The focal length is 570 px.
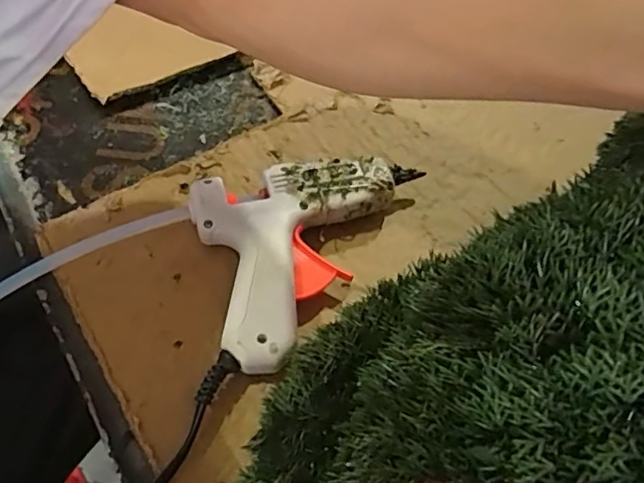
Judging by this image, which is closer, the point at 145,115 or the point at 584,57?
the point at 584,57

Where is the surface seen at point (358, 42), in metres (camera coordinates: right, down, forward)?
(0.012, -0.068, 0.195)

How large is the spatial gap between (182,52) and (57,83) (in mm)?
90

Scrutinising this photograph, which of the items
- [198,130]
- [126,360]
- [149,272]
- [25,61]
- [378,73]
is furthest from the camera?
[198,130]

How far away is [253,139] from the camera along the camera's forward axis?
1.186 ft

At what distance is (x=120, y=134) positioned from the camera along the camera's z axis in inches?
14.30

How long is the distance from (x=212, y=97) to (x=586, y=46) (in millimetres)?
278

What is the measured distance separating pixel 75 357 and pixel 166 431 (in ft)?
0.199

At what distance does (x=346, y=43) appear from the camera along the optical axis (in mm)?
197

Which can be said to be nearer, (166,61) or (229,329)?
(229,329)

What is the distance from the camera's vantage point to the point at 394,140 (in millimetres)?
374

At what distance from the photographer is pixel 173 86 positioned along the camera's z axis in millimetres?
387

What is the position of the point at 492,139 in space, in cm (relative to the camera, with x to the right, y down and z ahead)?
(11.2, -6.7, 38.2)

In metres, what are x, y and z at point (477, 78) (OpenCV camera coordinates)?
(0.050, -0.053, 0.187)

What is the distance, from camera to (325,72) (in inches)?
8.50

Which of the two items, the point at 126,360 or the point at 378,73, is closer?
the point at 378,73

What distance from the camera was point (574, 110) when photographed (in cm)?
38.2

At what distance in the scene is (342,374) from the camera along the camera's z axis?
220 mm

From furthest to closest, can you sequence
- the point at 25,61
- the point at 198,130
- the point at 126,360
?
the point at 198,130 → the point at 126,360 → the point at 25,61

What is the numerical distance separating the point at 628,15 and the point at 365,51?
79 mm

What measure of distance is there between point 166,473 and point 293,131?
21.7 centimetres

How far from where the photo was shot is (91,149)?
35.5 centimetres

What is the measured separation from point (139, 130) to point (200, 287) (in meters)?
0.129
